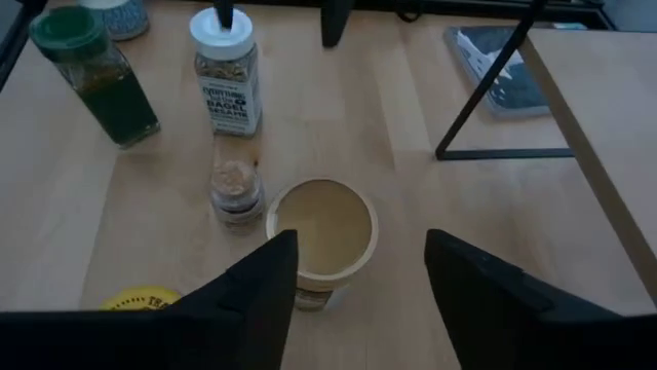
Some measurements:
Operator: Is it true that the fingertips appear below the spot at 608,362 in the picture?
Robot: no
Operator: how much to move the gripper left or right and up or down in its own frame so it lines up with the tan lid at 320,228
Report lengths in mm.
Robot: 16mm left, 26mm down
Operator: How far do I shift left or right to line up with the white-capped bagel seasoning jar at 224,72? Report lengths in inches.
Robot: 3.6in left
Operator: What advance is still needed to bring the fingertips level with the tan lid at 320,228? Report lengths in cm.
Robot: 5.8cm
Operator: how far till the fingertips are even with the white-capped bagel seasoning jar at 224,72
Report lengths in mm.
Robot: 172mm
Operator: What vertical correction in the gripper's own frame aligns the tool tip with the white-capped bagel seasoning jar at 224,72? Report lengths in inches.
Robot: 1.9in up
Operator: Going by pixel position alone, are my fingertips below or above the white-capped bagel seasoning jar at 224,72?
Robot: below
